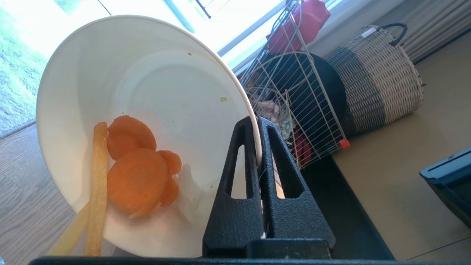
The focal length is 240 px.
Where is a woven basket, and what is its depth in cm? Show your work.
Position in the image: (375, 80)
Endpoints: (360, 29), (397, 119)
Span in pixels = √((397 - 360)² + (119 - 29)²) = 97 px
True span ≈ 36.9 cm
Distance = focal length · true span / span in pixels = 240 · 36.9 / 97 = 91.3 cm
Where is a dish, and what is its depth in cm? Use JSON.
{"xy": [147, 73], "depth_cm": 16.0}
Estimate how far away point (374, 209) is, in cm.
75.7
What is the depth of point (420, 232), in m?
0.634
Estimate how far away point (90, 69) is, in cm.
14.1
